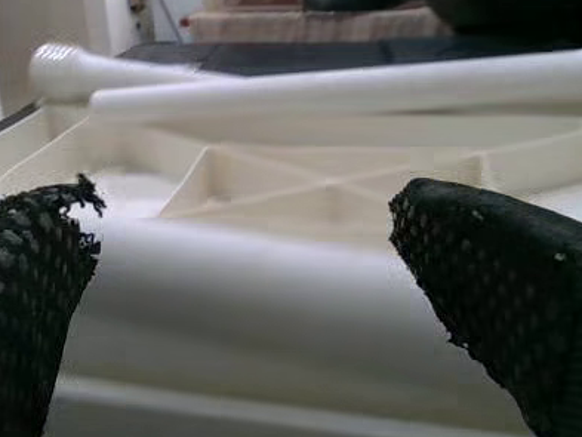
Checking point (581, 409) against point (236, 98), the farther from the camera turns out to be point (236, 98).
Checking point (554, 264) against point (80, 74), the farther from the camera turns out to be point (80, 74).
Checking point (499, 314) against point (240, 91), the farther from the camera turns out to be point (240, 91).
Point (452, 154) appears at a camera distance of 35.3 centimeters.
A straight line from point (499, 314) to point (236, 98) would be 31.0 centimeters long.
